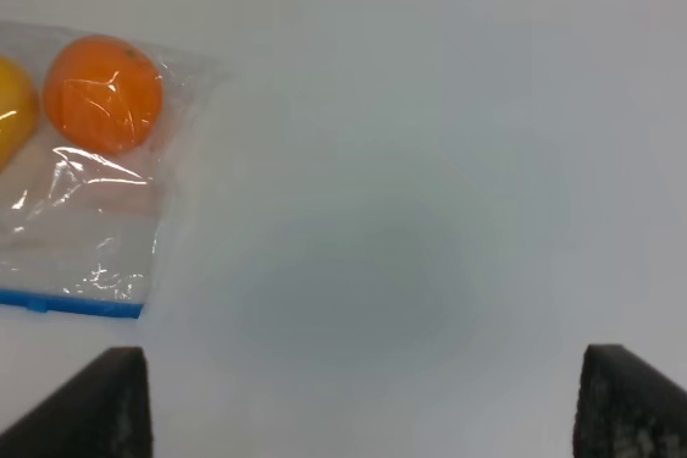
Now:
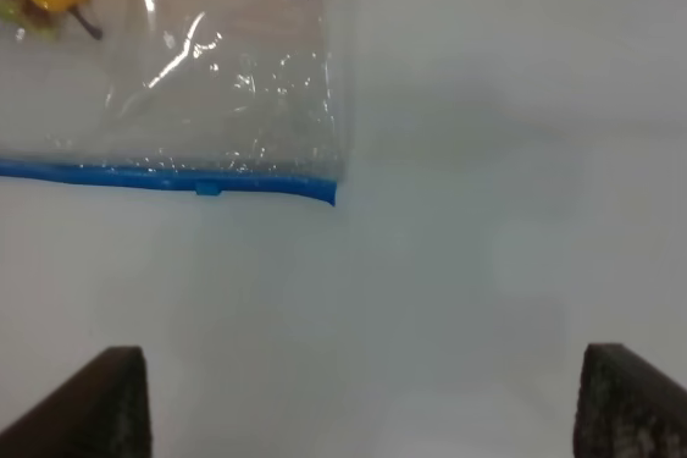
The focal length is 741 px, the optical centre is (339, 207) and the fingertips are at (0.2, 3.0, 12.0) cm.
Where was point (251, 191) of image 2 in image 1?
[71, 309]
